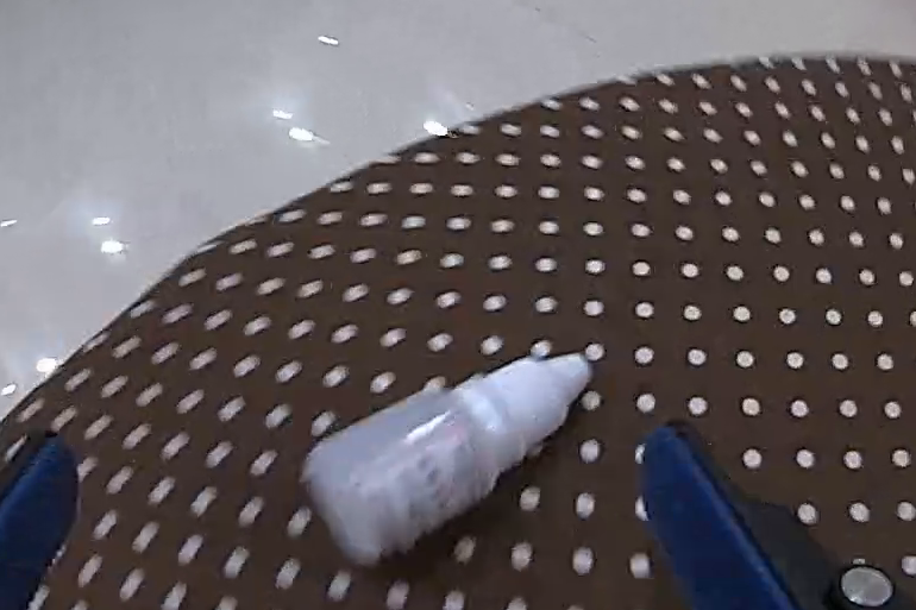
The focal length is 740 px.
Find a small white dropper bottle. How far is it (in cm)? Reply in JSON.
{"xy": [446, 457], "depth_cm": 14.3}
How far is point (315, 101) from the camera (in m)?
1.426
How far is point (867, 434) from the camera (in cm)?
13.5
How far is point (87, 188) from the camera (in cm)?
143.3
